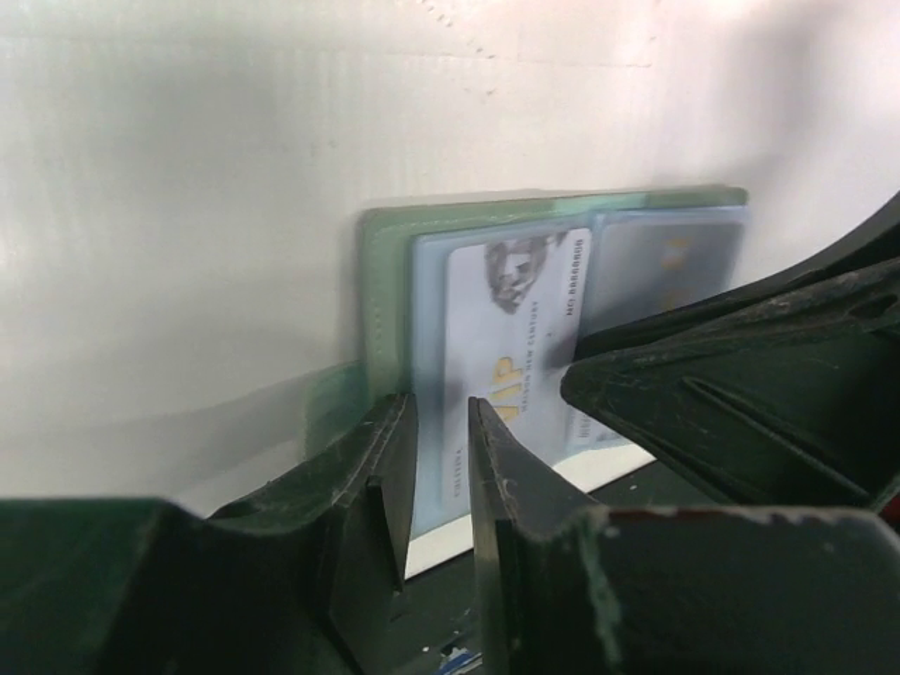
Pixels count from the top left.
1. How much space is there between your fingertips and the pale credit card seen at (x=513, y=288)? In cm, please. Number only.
4.0
